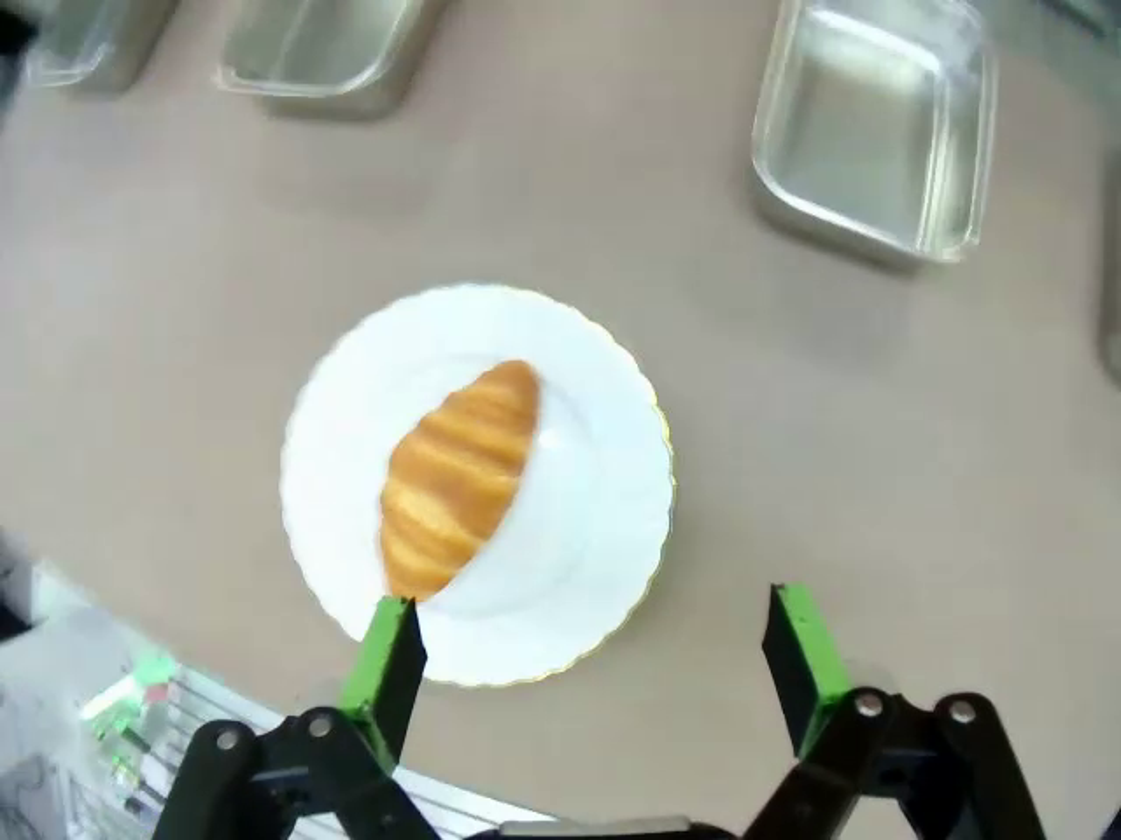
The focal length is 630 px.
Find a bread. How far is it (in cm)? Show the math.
Position in the image: (461, 475)
Opposite edges: (393, 454), (513, 499)
Size in the image = √((513 − 393)² + (499 − 454)²) = 128 px
Real size ≈ 6.5 cm
Depth = focal length × real size / size in the image = 630 × 6.5 / 128 = 32.0 cm
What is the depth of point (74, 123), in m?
0.387
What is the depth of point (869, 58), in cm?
32.2
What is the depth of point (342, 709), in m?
0.098
